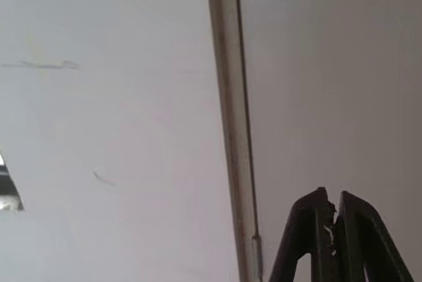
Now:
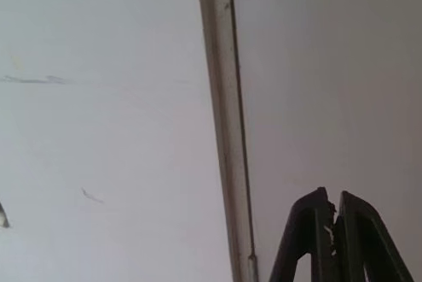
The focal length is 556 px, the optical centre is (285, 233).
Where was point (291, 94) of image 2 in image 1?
[293, 78]
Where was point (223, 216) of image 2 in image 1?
[228, 197]
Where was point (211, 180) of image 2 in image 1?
[216, 162]
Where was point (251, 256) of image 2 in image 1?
[255, 237]
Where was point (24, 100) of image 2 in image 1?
[39, 85]
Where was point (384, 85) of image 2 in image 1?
[381, 68]
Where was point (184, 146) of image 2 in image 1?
[191, 129]
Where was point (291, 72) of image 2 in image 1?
[293, 56]
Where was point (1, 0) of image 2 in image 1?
out of view
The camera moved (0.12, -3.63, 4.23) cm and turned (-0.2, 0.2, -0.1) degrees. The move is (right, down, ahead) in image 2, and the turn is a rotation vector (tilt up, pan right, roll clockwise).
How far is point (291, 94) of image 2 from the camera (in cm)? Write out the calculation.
In image 1: (293, 78)
Lens distortion: small
With the camera's turn undone = (293, 78) rotated by (0.2, -0.2, 0.1) degrees = (291, 76)
Shift in y = 76 - 94 = -18 px
Pixels from centre = 76 - 233 = -157 px
Depth = (focal length × move down - pixels from centre × move ahead) / shift = (556 × (-3.63) - (-157) × 4.23) / (-18) = (-2018.28 - (-664.11)) / (-18) = -1354.17 / (-18) = 75.2 cm
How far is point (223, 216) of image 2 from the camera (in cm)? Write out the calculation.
In image 1: (228, 197)
Lens distortion: small
With the camera's turn undone = (228, 197) rotated by (0.2, -0.2, 0.1) degrees = (226, 195)
Shift in y = 195 - 216 = -21 px
Pixels from centre = 195 - 233 = -38 px
Depth = (focal length × move down - pixels from centre × move ahead) / shift = (556 × (-3.63) - (-38) × 4.23) / (-21) = (-2018.28 - (-160.74)) / (-21) = -1857.54 / (-21) = 88.5 cm
